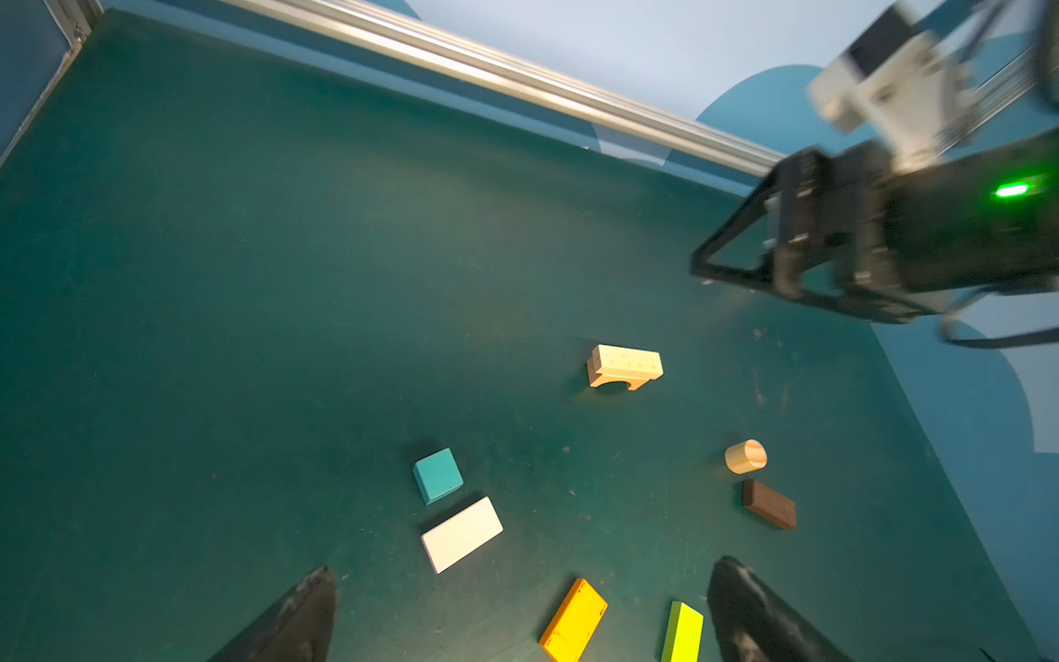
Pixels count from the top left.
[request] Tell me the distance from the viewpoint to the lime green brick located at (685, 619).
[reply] 33 centimetres
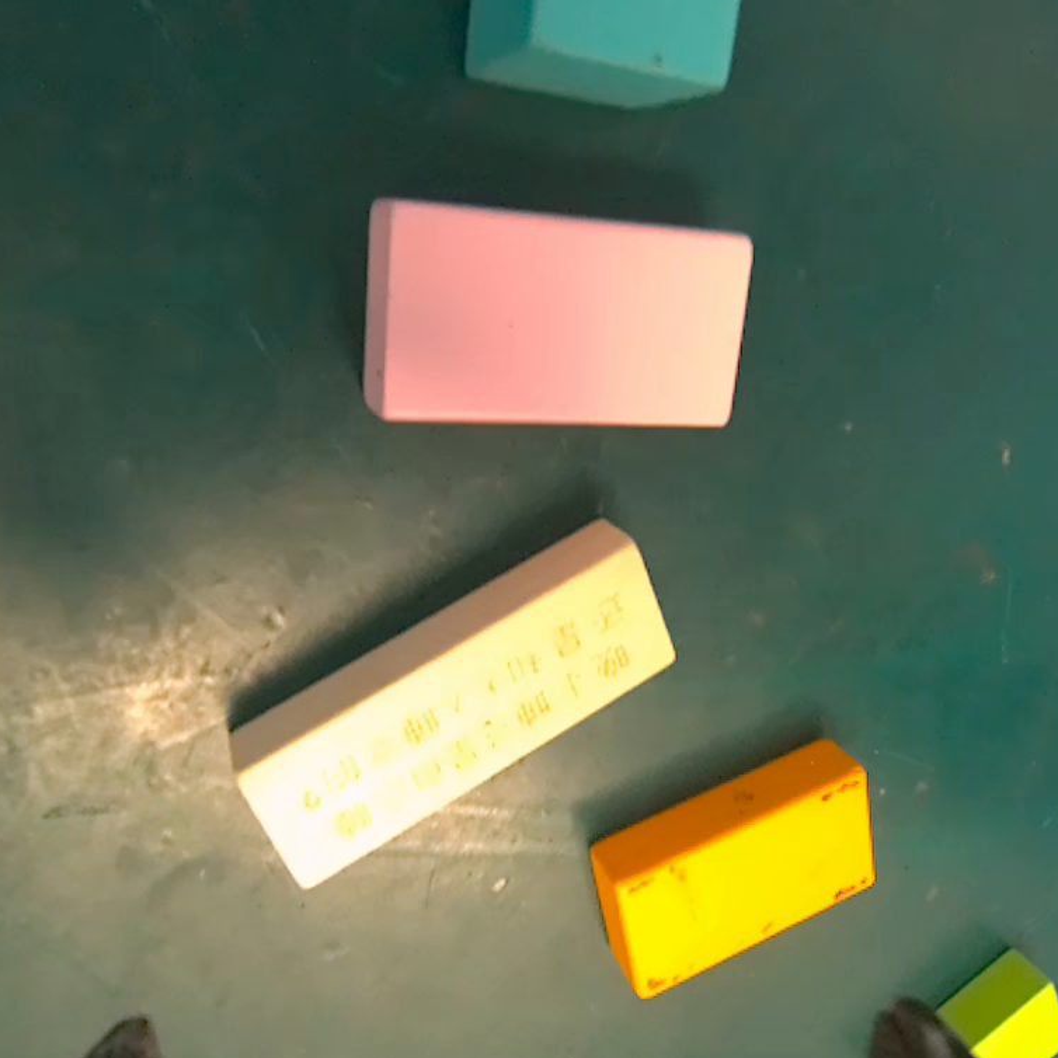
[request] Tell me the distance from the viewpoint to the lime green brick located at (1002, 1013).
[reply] 24 centimetres
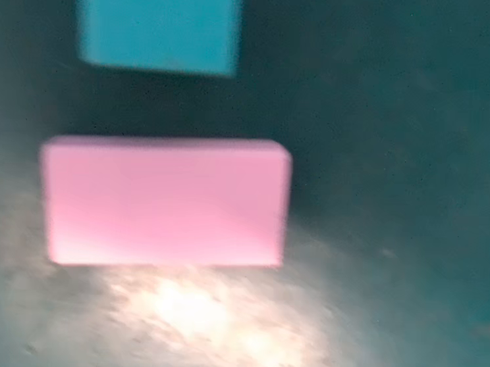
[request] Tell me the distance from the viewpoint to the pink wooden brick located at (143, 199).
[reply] 11 centimetres
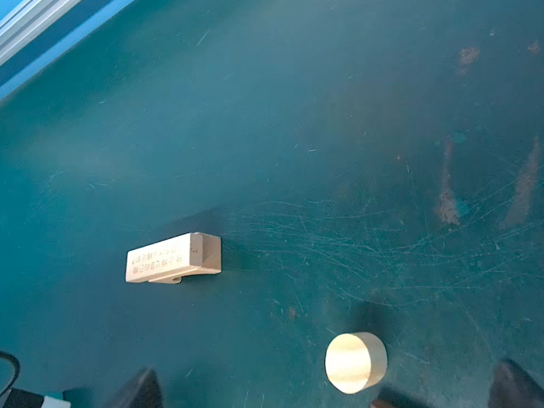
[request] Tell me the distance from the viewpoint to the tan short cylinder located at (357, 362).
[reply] 22 centimetres
